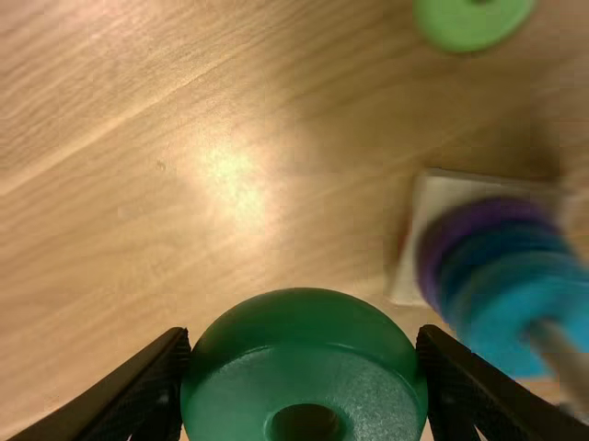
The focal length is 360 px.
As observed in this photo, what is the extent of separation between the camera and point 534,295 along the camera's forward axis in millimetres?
143

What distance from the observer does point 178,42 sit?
6.75 inches

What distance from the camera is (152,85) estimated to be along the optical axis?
181 mm

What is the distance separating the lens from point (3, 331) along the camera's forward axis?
25.8 cm

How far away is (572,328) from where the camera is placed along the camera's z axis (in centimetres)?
14.7

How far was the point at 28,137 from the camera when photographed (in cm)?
19.3

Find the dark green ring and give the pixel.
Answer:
(304, 368)

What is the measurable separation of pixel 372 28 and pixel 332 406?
162 millimetres

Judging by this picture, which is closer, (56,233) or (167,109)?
(167,109)

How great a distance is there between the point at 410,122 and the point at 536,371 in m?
0.132

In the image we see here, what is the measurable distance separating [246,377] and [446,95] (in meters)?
0.169

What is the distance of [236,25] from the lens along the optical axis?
0.168 metres

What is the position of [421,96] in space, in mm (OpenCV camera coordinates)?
(64, -63, 183)

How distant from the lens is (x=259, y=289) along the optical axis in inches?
9.44

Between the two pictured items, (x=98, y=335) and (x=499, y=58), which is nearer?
(x=499, y=58)

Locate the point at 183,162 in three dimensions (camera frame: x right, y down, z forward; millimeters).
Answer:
(-63, -31, 199)

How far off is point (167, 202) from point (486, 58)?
0.186 meters
